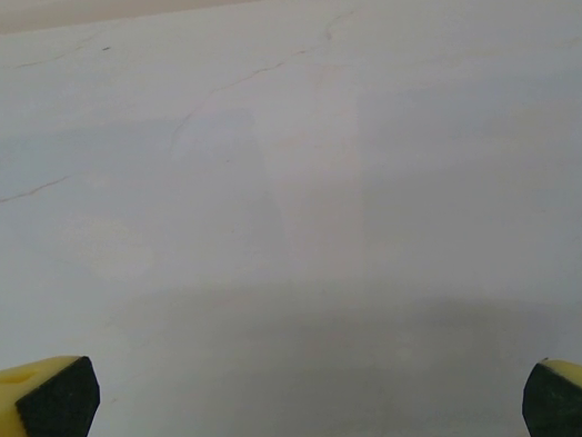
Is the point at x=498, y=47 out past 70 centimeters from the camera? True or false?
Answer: False.
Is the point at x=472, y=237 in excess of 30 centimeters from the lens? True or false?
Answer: False.
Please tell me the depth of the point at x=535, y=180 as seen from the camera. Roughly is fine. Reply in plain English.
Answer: The point at x=535, y=180 lies at roughly 21 centimeters from the camera.
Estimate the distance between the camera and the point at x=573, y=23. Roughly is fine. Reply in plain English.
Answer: The point at x=573, y=23 appears at a camera distance of 30 centimeters.
